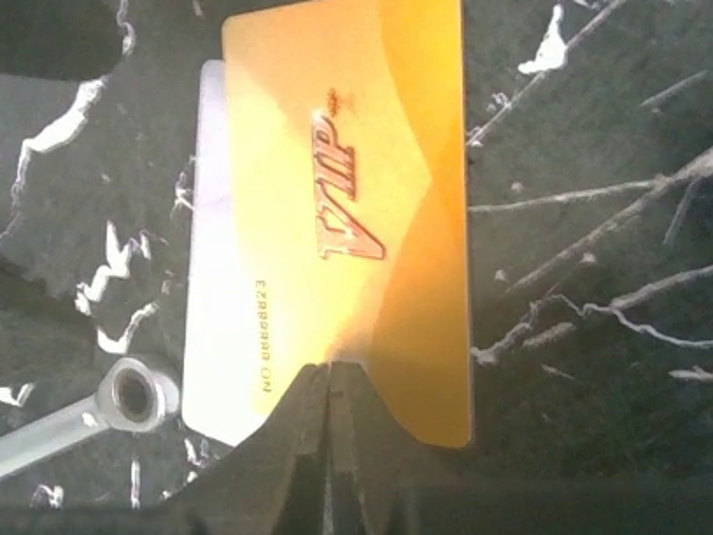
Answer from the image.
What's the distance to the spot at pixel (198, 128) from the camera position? ~0.169 metres
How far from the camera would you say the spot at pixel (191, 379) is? ~0.178 metres
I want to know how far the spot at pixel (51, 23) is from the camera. ~0.132 metres
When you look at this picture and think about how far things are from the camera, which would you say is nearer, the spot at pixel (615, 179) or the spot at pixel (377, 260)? the spot at pixel (615, 179)
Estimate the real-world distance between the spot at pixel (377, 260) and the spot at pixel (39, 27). ~0.074 metres
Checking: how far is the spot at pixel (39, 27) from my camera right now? ~0.132 metres
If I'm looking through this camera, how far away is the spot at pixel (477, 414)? ~0.141 metres
